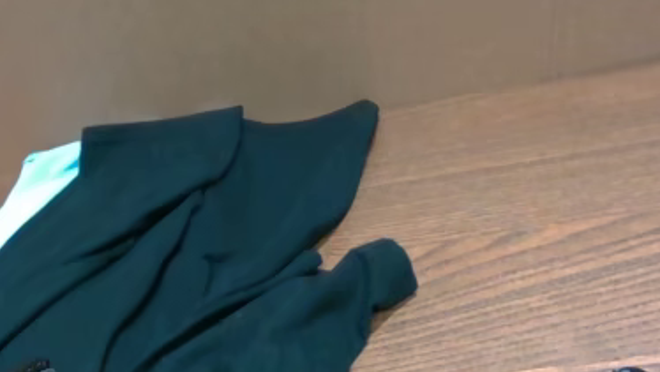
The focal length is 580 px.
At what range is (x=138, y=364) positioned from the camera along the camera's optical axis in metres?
0.283

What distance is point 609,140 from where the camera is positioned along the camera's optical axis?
0.467 meters

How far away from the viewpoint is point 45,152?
613 millimetres

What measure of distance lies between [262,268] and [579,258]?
198 millimetres

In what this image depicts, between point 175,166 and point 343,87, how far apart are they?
0.198 meters

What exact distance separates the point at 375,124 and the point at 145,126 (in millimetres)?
232

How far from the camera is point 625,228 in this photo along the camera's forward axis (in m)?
0.371

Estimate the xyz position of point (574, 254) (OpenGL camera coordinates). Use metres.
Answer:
(0.154, -0.043, -0.359)

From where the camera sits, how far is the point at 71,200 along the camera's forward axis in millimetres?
490

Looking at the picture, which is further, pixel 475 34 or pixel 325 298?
pixel 475 34

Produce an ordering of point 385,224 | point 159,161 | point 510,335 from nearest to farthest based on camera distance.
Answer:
point 510,335
point 385,224
point 159,161

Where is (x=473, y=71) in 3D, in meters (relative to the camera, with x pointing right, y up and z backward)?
(0.150, 0.119, -0.595)

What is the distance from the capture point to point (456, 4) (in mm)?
554

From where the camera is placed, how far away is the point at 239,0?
21.54 inches

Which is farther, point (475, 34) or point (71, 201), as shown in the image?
point (475, 34)

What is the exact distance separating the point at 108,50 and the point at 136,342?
0.368m

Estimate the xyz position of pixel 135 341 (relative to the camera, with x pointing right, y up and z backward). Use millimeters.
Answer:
(-103, -82, -304)

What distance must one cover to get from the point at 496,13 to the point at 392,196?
0.234m

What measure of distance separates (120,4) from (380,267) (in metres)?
0.382

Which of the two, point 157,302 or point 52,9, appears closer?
point 157,302

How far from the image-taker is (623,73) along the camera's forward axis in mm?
571

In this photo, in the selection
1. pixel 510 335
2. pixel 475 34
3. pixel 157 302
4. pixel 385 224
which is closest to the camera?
pixel 510 335

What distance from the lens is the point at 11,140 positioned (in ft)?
2.074
